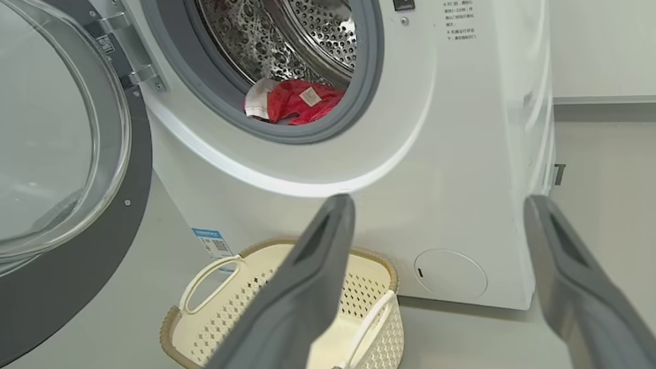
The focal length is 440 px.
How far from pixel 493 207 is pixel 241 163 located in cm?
37.9

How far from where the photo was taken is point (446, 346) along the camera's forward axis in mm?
579

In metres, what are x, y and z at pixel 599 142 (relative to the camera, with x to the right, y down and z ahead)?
(0.601, -0.099, 0.873)

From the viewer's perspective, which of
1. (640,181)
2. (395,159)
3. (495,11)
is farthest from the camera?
(640,181)

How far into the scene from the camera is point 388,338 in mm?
528

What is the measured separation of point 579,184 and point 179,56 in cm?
71.4

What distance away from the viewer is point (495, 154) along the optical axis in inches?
17.66

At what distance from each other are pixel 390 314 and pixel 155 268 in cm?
70.4

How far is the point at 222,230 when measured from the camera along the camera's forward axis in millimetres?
778

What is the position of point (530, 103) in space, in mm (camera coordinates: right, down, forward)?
(273, -113, 553)

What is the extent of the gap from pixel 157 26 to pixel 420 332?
0.53 meters

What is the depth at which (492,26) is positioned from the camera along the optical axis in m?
0.39

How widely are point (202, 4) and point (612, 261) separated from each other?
2.286 ft

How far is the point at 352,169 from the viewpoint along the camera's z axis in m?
0.58

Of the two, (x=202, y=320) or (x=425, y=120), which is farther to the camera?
(x=202, y=320)

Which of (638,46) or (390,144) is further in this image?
(638,46)

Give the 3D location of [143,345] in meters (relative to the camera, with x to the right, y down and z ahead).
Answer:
(-0.321, 0.285, 0.827)

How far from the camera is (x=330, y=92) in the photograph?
658mm

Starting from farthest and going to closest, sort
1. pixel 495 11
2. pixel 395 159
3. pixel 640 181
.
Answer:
pixel 640 181 > pixel 395 159 > pixel 495 11

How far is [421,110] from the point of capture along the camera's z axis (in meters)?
0.48

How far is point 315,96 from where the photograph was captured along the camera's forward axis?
652mm

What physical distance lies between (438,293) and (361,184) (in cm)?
20.4

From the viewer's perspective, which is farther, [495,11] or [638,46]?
[638,46]
